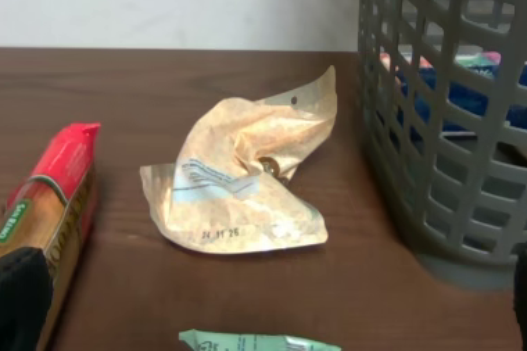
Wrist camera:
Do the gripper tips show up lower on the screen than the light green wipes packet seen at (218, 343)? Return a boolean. False.
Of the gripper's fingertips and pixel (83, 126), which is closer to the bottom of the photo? The gripper's fingertips are closer to the bottom edge than pixel (83, 126).
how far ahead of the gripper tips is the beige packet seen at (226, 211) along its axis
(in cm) I'd say 17.1 centimeters.
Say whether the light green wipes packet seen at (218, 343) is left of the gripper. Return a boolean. True
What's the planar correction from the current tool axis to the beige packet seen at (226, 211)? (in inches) Go 0.9 inches to the left and 4.6 inches down.
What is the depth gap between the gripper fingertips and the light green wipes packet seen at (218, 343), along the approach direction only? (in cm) 8.0 centimeters ahead.
